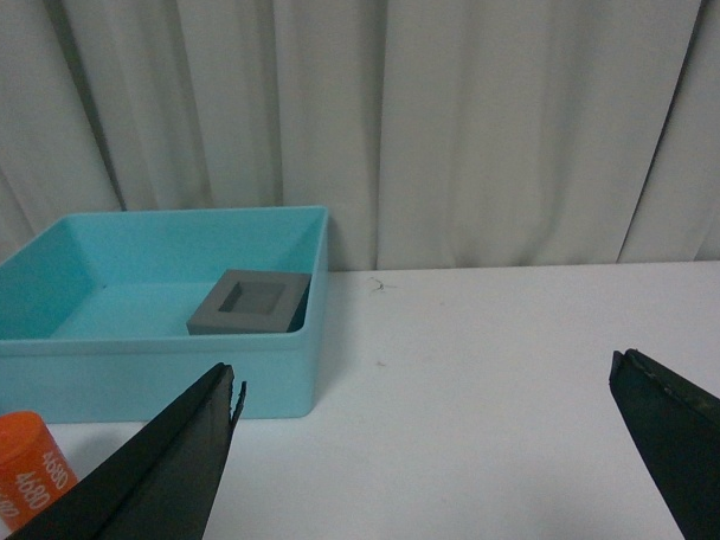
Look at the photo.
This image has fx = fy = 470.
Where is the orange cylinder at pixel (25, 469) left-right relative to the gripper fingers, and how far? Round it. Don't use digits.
twenty-three centimetres to the left
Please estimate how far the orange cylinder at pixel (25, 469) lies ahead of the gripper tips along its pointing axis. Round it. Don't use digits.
twelve centimetres
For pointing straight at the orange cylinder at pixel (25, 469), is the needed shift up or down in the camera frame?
down
